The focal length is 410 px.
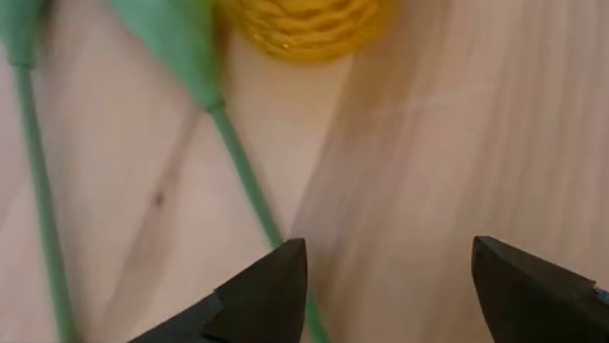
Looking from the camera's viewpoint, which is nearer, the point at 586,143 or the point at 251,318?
the point at 251,318

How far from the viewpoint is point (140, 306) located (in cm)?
14.2

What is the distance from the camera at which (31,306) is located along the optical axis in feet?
0.48

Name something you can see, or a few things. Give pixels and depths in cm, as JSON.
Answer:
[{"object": "yellow vase", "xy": [301, 0], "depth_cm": 11.0}, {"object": "tabletop", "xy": [549, 120], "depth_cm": 13.4}]

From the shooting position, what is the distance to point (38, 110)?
16.1cm

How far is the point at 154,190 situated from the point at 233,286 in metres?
0.08

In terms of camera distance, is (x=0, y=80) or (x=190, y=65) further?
(x=0, y=80)

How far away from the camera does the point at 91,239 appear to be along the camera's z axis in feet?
0.49

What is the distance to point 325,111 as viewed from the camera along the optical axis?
146mm

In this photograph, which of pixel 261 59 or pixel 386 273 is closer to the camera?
pixel 386 273

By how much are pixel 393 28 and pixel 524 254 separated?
95 millimetres

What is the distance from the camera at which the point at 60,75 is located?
16.2 cm

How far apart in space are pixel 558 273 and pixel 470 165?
0.213 feet

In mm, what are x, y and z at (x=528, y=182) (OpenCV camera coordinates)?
(75, 4, 131)

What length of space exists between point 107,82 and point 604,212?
18.0 centimetres

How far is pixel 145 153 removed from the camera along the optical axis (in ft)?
0.50

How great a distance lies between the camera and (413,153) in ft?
0.45

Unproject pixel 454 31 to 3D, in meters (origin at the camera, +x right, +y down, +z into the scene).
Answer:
(0.054, -0.050, 0.145)
